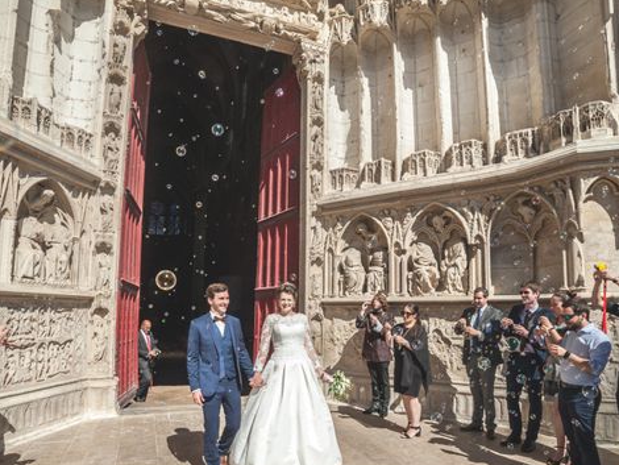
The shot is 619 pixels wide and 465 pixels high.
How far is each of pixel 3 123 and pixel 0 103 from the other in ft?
1.23

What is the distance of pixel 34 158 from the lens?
594 cm

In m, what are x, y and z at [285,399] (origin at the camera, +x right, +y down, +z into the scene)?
(-0.26, 1.78, 4.02)

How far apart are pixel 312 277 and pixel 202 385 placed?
15.5 feet

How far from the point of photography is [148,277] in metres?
23.5

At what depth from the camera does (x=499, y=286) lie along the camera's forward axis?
6.78 m

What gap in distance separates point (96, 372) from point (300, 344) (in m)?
4.22

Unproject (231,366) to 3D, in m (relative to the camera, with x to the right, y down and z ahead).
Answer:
(-0.83, 1.43, 4.04)

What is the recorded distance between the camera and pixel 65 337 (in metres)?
6.14

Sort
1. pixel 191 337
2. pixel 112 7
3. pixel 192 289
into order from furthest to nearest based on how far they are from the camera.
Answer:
pixel 192 289 → pixel 112 7 → pixel 191 337

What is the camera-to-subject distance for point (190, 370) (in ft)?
12.4

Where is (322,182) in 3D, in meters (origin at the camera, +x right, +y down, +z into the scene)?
(0.28, -1.07, 8.74)

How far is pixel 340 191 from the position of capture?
865 cm

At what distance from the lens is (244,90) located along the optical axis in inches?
618

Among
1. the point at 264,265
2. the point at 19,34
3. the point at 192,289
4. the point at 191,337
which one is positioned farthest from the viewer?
the point at 192,289

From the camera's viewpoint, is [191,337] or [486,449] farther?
[486,449]

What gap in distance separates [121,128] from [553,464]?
8297 millimetres

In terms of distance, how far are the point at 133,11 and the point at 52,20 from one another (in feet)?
5.17

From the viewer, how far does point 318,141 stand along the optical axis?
8.96 metres

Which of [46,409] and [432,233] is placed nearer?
[46,409]

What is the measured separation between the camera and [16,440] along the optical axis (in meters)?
5.00

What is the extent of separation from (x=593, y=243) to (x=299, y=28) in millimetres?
7293

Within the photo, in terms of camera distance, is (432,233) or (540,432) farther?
(432,233)
